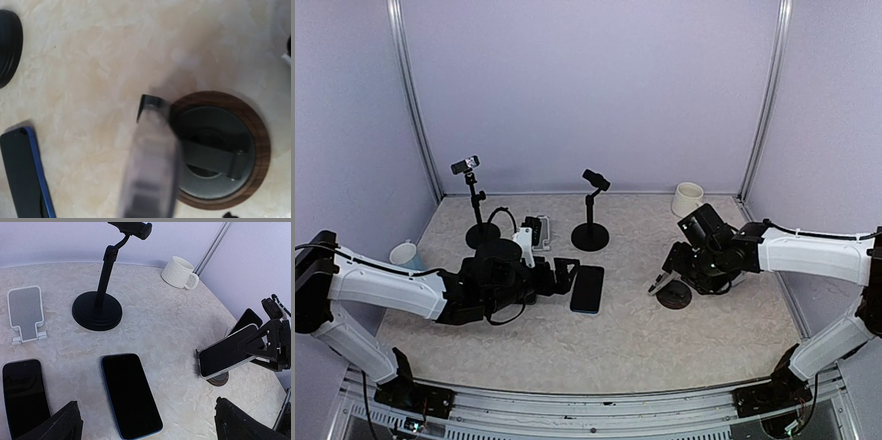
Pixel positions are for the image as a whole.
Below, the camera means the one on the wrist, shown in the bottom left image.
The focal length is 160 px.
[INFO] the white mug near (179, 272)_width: 13.0 cm
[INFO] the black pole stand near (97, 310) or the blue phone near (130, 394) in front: The blue phone
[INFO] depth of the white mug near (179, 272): 51.4 cm
